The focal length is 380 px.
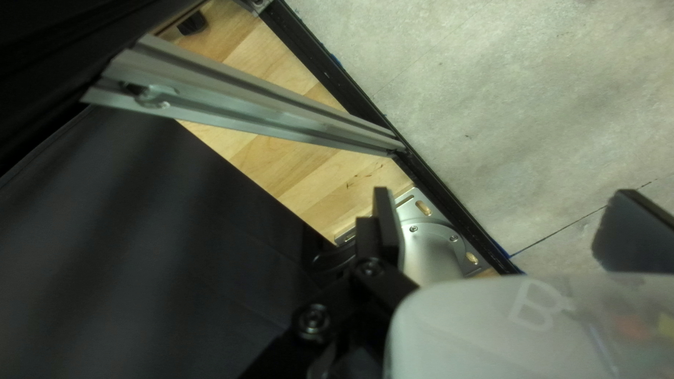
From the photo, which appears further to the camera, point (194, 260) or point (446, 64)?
point (194, 260)

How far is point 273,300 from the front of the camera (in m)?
0.482

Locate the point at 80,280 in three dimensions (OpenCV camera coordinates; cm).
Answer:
(-23.7, 8.3, 34.6)

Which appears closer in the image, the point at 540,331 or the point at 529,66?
the point at 540,331

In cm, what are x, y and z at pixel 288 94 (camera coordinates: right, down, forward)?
(-2.6, -5.0, 19.8)

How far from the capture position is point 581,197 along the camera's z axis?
45.2cm

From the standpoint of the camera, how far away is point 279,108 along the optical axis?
0.588 ft

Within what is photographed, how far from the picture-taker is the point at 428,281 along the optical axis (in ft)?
1.314

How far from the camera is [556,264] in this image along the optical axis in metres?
0.524

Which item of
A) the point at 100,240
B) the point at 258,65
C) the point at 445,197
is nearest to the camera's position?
the point at 258,65

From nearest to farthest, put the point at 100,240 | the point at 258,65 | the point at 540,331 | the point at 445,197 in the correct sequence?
the point at 540,331
the point at 258,65
the point at 100,240
the point at 445,197

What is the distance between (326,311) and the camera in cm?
9.9

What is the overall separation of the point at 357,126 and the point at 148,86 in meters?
0.170

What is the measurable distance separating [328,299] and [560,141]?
1.298ft

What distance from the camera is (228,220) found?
483 millimetres

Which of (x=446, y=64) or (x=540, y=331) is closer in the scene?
(x=540, y=331)

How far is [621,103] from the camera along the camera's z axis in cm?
38.0

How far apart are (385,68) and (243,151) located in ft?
0.554

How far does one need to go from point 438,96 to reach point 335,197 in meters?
0.160

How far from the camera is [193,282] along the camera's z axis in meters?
0.432

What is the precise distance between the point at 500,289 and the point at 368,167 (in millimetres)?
343

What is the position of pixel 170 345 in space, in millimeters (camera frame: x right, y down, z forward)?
(-171, 159, 384)

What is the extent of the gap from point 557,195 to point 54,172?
21.58 inches
